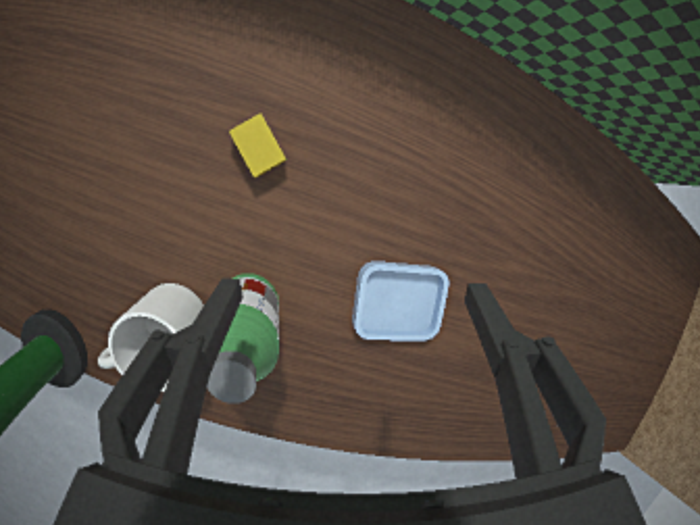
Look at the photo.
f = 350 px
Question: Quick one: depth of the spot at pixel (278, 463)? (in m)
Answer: 1.098

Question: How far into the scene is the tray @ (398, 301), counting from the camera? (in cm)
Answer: 35.9

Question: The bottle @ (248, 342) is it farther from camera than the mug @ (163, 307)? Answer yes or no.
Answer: no

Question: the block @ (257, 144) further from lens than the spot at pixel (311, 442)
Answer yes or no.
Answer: no

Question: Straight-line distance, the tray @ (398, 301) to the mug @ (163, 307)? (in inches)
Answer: 8.8

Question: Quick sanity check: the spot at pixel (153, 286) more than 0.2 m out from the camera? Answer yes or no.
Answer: yes

